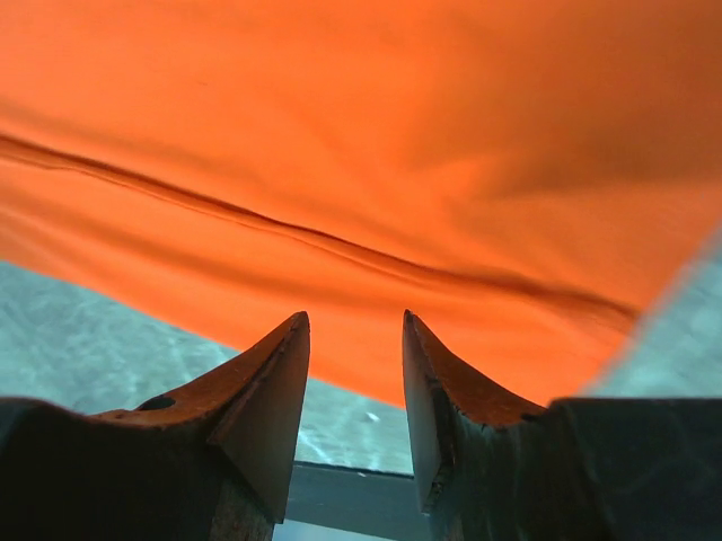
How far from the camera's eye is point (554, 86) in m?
0.142

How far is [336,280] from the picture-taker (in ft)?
0.750

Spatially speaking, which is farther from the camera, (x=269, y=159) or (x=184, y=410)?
(x=269, y=159)

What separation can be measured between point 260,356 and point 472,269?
119 mm

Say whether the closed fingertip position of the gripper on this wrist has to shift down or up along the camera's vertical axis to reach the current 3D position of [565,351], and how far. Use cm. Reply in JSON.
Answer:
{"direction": "down", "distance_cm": 2.1}

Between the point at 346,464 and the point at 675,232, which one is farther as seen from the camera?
the point at 346,464

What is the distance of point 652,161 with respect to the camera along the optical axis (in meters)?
0.146

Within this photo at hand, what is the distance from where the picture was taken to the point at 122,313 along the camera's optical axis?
1.090 feet

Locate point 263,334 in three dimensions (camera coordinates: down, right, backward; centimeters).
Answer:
(4.2, -6.9, -28.6)

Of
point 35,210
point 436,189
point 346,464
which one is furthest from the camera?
point 346,464

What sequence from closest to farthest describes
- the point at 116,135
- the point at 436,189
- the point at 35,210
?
1. the point at 436,189
2. the point at 116,135
3. the point at 35,210

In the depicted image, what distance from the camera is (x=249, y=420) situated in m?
0.079

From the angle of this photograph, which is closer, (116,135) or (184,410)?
(184,410)

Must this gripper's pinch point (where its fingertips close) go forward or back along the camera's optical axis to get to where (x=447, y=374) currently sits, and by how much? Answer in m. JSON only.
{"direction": "back", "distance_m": 0.057}

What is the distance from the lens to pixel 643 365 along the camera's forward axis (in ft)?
0.661

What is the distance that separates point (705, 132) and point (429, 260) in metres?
0.108

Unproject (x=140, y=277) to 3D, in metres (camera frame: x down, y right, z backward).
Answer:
(0.006, -0.152, -0.291)

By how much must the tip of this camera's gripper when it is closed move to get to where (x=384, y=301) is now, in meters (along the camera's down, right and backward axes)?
(-0.002, 0.013, -0.078)

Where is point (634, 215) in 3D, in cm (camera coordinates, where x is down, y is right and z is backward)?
(-1.9, 9.6, -15.9)

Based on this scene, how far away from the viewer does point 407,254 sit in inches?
7.99

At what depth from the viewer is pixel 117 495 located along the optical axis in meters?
0.045

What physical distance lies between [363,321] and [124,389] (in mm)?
312

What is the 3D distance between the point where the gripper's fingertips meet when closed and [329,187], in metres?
0.071

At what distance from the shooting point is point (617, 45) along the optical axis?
0.130 m

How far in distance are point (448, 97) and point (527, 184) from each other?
0.043 metres

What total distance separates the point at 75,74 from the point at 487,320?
225 mm

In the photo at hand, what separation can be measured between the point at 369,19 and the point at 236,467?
0.140 m
